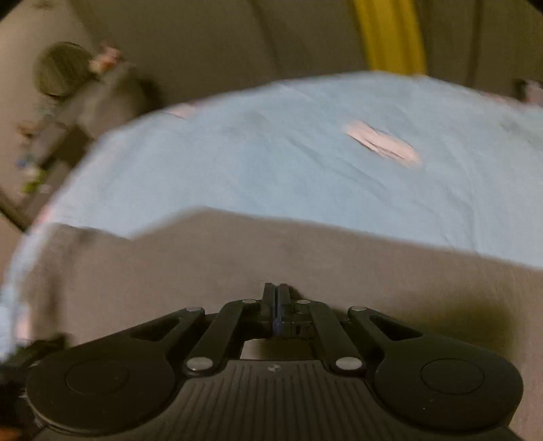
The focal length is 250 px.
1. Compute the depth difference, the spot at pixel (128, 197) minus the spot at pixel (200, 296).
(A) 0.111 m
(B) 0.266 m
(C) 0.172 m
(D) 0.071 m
(C) 0.172 m
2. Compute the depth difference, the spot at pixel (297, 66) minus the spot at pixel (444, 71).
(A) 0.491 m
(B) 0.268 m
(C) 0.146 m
(B) 0.268 m
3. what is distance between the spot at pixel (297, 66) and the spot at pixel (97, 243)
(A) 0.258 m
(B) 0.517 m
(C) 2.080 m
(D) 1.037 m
(D) 1.037 m
